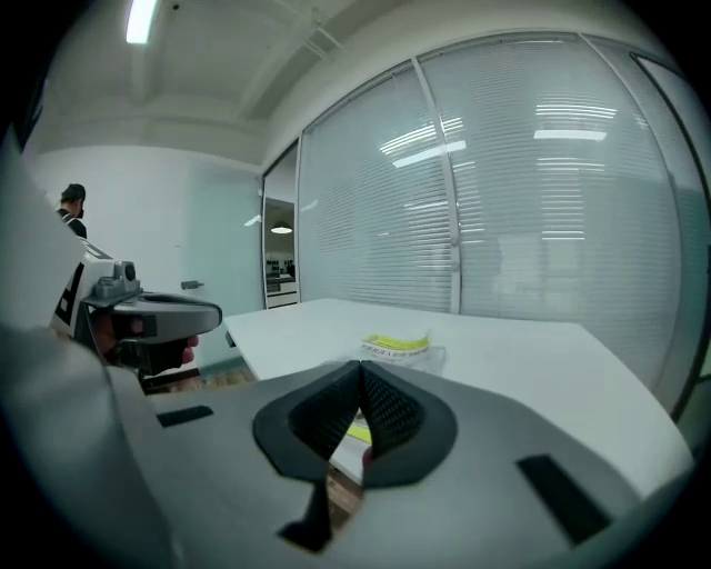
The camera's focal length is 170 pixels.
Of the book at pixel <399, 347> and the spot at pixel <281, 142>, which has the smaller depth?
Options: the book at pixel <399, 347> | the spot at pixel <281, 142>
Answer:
the book at pixel <399, 347>
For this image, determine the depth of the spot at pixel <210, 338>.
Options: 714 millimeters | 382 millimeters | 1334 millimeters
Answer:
1334 millimeters
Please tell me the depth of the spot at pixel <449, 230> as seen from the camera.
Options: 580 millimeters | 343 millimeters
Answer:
580 millimeters
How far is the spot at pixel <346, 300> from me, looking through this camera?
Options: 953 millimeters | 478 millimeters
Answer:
953 millimeters
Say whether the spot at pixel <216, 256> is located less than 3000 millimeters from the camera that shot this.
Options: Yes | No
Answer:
Yes
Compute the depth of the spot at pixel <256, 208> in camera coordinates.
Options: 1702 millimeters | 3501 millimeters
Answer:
1702 millimeters
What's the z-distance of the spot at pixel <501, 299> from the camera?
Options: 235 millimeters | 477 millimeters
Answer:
477 millimeters
